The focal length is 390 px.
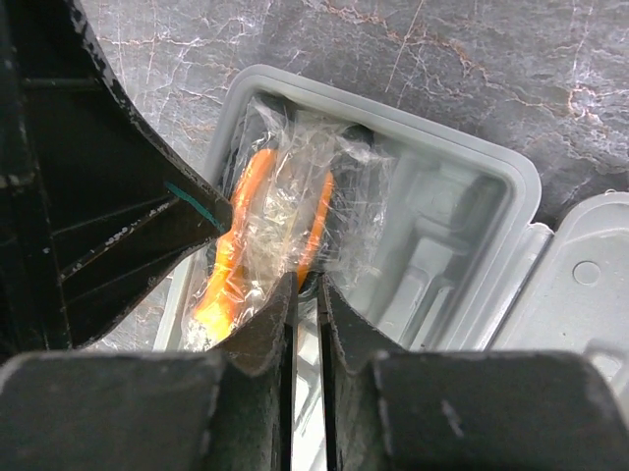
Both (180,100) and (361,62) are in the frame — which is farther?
(180,100)

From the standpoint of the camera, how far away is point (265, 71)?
146 mm

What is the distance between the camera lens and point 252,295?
16.3cm

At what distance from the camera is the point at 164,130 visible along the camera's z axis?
0.20 metres

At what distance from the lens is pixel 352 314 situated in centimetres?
10.1

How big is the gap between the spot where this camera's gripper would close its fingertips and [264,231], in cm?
2.7

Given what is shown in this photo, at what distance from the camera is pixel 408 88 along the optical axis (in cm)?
15.1

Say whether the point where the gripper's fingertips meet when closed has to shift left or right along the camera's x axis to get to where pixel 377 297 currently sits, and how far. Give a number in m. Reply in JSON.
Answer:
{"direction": "right", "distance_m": 0.028}

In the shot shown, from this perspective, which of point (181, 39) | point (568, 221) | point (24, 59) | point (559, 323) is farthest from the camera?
point (181, 39)

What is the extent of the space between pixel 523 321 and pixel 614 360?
3.2 cm

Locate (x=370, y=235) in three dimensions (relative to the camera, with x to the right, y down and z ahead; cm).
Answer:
(2.1, 0.0, 14.5)

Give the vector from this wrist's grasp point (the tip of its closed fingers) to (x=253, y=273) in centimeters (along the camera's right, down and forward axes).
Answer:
(-2.3, -0.2, 1.1)

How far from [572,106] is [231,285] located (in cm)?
14.5

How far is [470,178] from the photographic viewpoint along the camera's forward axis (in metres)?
0.14

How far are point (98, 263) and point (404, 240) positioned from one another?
106 millimetres

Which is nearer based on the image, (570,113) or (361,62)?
(570,113)

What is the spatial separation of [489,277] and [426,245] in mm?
26

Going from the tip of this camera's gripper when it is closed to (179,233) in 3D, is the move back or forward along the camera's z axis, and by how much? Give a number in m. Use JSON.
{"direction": "back", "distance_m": 0.020}

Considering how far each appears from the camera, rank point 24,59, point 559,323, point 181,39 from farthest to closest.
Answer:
point 181,39 > point 559,323 > point 24,59

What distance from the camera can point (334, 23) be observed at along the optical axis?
157 mm

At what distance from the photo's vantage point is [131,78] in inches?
7.77

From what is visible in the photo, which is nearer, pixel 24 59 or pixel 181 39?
pixel 24 59

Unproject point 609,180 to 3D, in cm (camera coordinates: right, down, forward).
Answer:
(10.3, -2.0, 13.2)

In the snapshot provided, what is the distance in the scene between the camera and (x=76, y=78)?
7.5 centimetres

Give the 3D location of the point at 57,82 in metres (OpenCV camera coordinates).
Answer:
(-0.049, -0.029, 0.073)

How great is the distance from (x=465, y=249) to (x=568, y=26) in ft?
0.27

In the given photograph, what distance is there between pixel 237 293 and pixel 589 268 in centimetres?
13.3
